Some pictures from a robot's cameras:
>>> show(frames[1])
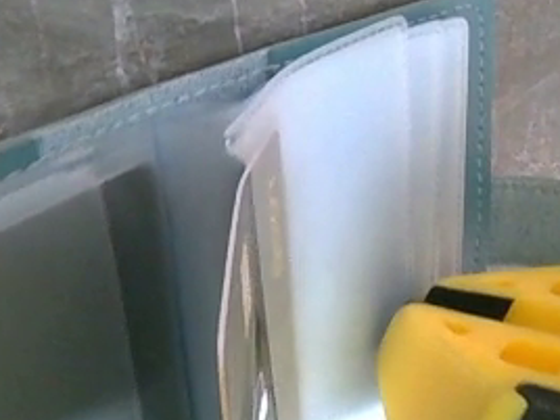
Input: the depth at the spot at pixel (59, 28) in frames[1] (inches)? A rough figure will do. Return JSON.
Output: {"value_in": 4}
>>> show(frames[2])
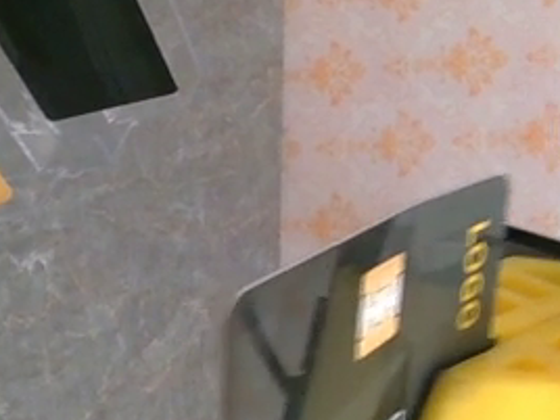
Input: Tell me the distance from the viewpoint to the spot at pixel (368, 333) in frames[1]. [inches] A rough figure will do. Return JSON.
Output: {"value_in": 6}
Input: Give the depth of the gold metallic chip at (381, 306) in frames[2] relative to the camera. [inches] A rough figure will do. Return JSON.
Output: {"value_in": 4}
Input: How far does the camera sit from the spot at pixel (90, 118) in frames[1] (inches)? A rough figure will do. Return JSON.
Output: {"value_in": 4}
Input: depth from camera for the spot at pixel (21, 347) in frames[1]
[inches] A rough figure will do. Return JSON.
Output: {"value_in": 4}
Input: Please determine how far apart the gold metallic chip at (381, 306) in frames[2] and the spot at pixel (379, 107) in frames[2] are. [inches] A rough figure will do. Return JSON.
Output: {"value_in": 26}
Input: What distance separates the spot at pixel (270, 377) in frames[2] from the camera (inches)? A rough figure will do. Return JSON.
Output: {"value_in": 3}
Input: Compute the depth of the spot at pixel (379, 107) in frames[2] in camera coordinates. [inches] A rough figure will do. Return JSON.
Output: {"value_in": 30}
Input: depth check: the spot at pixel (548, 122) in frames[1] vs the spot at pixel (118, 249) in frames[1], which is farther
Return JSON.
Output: {"value": "spot at pixel (548, 122) in frames[1]"}
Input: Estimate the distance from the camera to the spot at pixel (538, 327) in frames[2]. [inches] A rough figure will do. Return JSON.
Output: {"value_in": 5}
